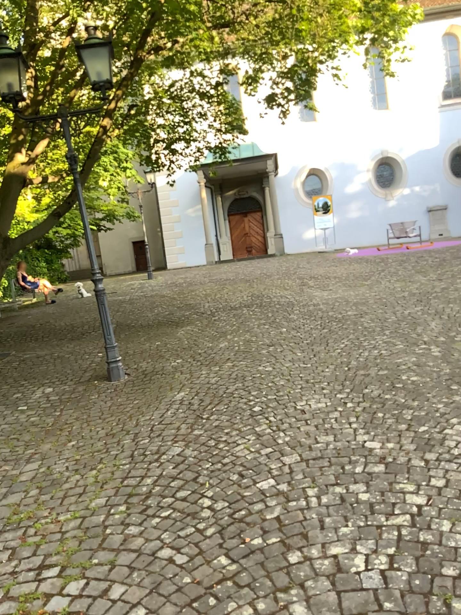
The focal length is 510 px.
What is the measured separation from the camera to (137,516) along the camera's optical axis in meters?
2.54

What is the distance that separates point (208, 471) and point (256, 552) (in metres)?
0.86

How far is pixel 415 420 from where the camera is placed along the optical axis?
3131mm

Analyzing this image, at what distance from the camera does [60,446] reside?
375 centimetres

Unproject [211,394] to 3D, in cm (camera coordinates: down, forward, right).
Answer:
(81, 443, -16)

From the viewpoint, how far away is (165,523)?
2436 millimetres

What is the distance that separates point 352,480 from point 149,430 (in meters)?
1.76

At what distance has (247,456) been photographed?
9.96 ft

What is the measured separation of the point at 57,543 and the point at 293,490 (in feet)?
3.82

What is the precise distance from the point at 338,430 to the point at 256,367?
1.86m

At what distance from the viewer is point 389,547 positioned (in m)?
1.99

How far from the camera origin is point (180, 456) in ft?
10.5

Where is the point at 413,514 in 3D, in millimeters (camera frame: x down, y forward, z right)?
(912, 2172, 785)

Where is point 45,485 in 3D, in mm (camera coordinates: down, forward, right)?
(1127, 3102, -1123)

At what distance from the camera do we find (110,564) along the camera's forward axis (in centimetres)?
219

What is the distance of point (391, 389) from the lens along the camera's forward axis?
3771 mm
